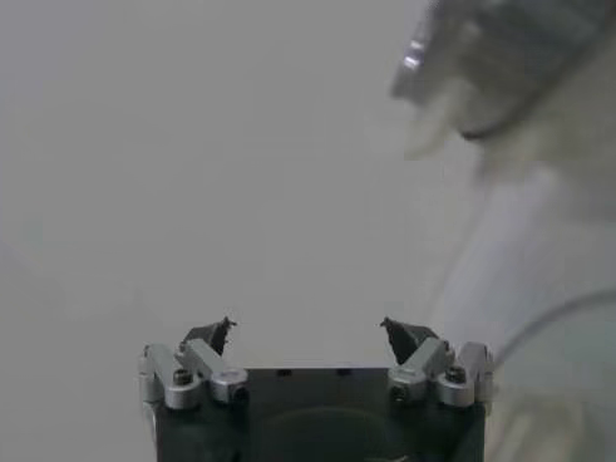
Which is nearer in depth, the spot at pixel (x=403, y=112) or the spot at pixel (x=479, y=339)?
Answer:
The spot at pixel (x=479, y=339)
depth from camera for the spot at pixel (x=138, y=340)
[cm]
Answer:
56.9cm
What depth does the camera see the spot at pixel (x=210, y=63) at in cm?
Answer:
58.6cm
Please report the distance between the lens and the spot at pixel (x=300, y=85). [cm]
Answer:
60.4cm
Depth estimate for the spot at pixel (x=230, y=32), please. [cm]
Answer:
59.0cm
In three-dimensional space, how far apart are the spot at pixel (x=300, y=85) and the spot at pixel (x=479, y=339) in cm?
Answer:
41.3cm
camera to the spot at pixel (x=37, y=128) distance pls
[cm]
Answer:
54.7cm
